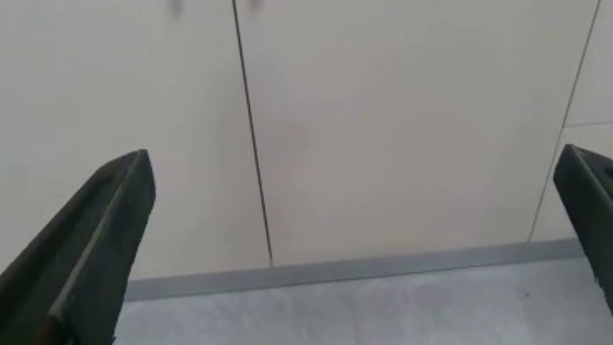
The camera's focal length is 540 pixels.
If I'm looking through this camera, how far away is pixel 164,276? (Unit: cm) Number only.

84.5

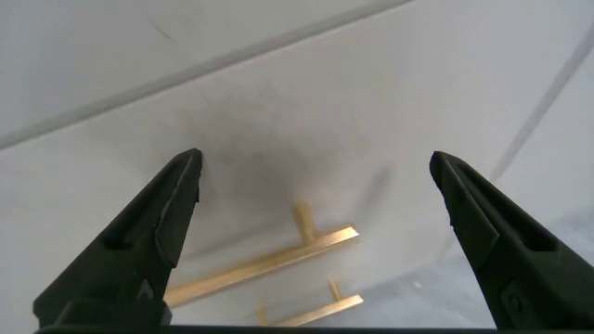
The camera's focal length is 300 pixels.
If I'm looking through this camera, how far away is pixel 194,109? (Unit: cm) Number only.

13.4

